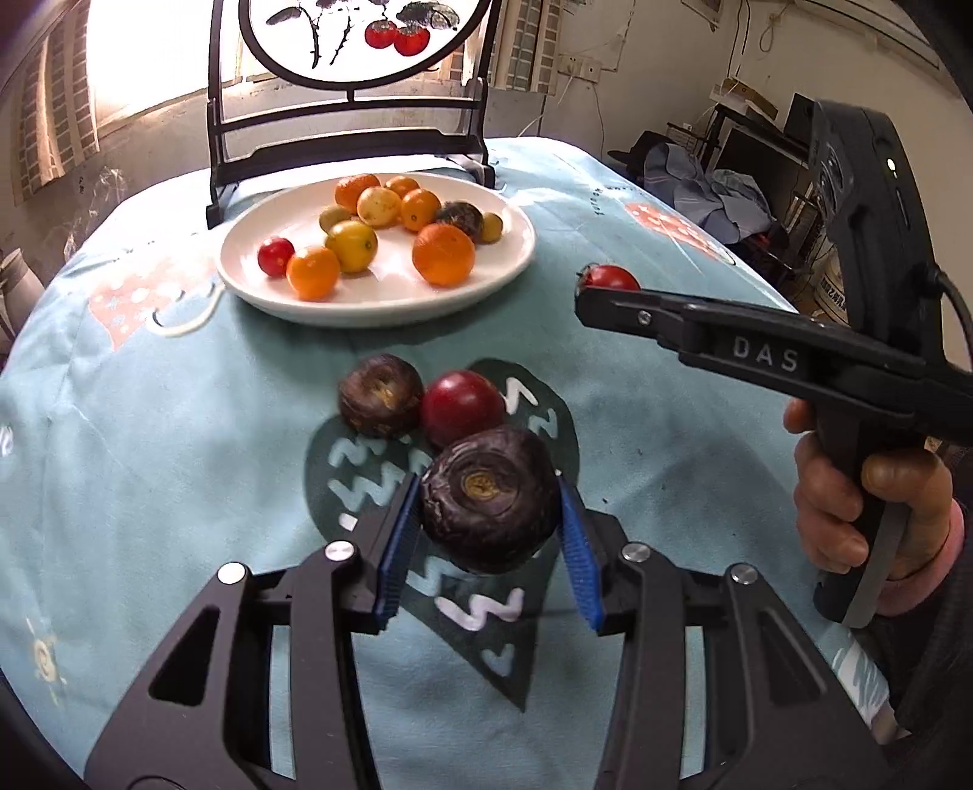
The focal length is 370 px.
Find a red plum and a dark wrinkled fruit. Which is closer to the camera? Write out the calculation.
Red plum: pixel (462, 408), depth ≈ 16.2 cm
Dark wrinkled fruit: pixel (491, 508), depth ≈ 10.1 cm
Depths: 10.1 < 16.2
Answer: dark wrinkled fruit
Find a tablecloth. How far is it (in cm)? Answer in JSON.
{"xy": [182, 438], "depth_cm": 14.8}
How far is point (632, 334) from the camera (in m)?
0.14
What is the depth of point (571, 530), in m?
0.09
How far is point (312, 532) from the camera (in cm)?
14.0
